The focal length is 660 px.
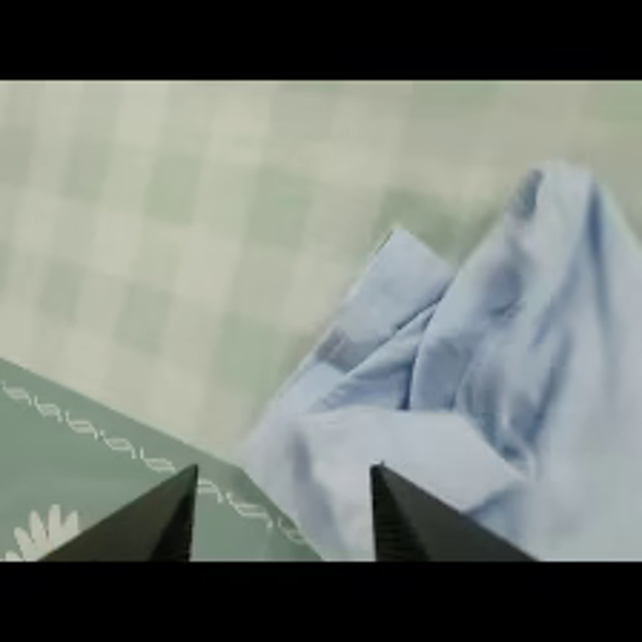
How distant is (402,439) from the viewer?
304mm

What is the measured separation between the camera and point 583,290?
0.873 feet

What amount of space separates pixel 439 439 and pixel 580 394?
0.202ft

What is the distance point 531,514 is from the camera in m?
0.28

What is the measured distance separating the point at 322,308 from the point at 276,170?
8.0cm

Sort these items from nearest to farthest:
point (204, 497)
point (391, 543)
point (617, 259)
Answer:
1. point (391, 543)
2. point (617, 259)
3. point (204, 497)

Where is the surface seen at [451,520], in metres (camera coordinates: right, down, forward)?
(0.040, 0.038, 0.152)

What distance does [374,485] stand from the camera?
19.0 centimetres

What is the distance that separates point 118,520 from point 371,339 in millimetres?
189

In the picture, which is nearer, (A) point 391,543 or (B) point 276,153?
(A) point 391,543

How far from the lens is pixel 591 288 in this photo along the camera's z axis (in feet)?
0.87

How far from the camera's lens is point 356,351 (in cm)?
31.9

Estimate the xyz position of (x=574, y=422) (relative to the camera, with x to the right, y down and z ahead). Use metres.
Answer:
(0.120, 0.027, 0.267)

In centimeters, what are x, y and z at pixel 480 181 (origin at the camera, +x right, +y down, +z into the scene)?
(8.8, -7.7, 28.8)

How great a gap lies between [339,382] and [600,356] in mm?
115

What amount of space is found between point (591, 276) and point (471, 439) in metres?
0.08

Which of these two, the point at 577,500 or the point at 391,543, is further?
the point at 577,500

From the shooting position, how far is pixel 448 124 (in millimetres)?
293

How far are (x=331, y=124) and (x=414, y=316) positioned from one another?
0.11 m

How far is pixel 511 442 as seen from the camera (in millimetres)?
280

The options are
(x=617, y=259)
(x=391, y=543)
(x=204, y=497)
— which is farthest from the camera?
(x=204, y=497)

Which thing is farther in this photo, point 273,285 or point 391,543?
point 273,285

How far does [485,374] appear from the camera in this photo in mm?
285
